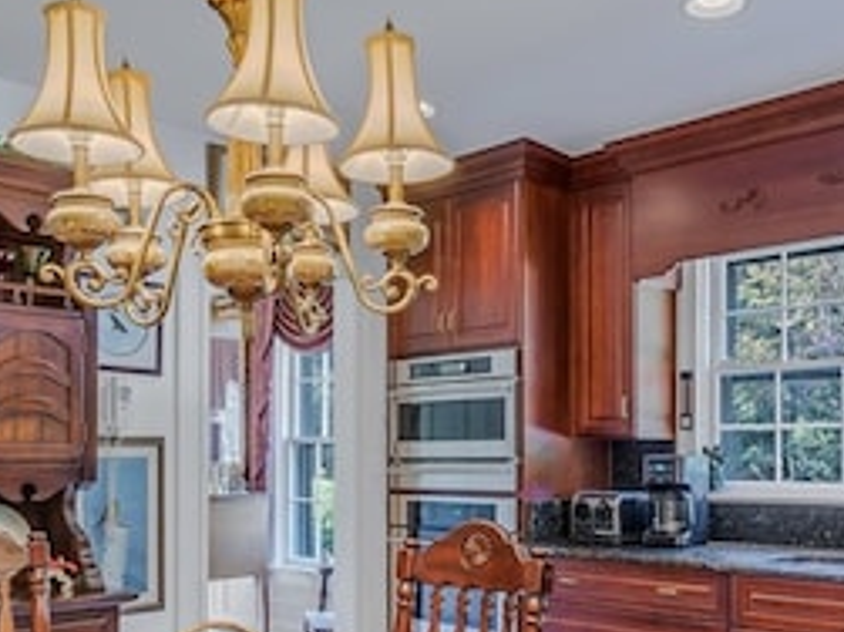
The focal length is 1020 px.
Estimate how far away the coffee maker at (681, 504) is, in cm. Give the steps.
Edges: (677, 453), (677, 546)
Actual span ≈ 37.5 cm
Apparent span = 546 − 453 = 93 px
Distance = focal length × actual span ÷ apparent span = 1020 × 37.5 ÷ 93 = 411.3 cm
